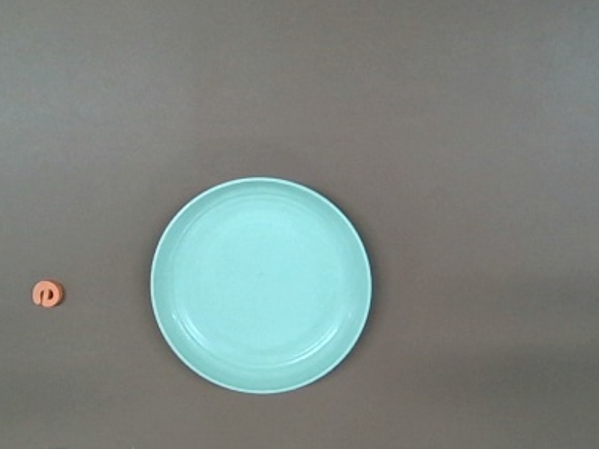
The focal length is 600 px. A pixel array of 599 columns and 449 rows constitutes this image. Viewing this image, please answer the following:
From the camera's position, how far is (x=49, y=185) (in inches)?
22.05

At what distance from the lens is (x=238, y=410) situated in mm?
578

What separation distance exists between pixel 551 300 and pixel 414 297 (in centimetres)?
12.8

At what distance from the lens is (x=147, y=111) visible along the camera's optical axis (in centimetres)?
55.2

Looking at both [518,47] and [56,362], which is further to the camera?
[56,362]

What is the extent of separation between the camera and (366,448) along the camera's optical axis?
57.8 centimetres

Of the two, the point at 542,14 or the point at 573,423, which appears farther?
the point at 573,423

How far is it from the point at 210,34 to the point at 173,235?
183 millimetres

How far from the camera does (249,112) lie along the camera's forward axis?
1.803ft

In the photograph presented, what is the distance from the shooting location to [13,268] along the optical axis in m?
0.569

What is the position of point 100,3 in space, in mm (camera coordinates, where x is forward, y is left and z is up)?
(543, 178, 198)

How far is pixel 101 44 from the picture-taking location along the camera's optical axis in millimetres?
546

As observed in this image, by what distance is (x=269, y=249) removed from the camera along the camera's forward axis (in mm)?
556

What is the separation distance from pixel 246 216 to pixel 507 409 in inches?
12.20

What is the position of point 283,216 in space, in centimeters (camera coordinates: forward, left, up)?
(55.2, 1.4, 0.7)

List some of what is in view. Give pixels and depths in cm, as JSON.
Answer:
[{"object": "green plate", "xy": [260, 285], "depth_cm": 56.0}]

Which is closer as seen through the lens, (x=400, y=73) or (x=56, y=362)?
(x=400, y=73)

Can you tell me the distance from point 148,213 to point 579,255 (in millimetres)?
401
